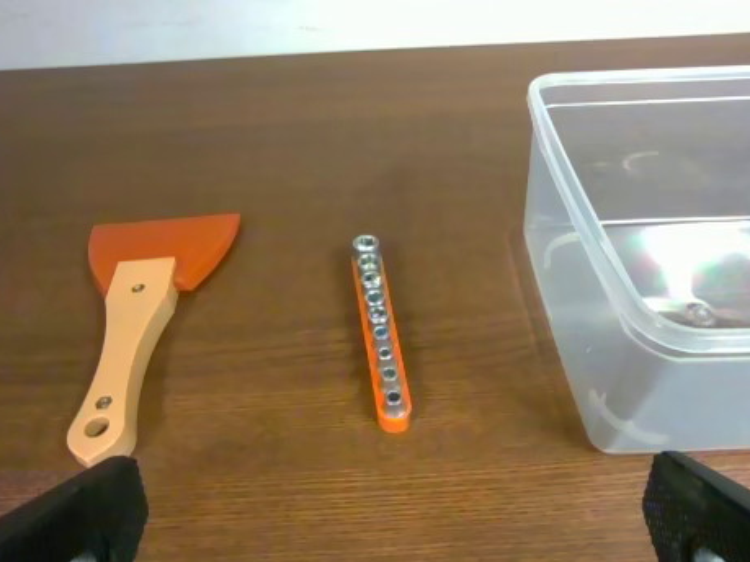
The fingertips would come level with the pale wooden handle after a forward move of 19 centimeters.
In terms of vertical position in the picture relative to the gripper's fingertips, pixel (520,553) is further down.
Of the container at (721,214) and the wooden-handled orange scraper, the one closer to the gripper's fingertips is the wooden-handled orange scraper.
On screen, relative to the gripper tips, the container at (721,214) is higher.
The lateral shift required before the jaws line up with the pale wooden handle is 14 centimeters to the left.
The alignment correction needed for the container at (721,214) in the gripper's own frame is 22 centimeters to the right and 3 centimeters down.
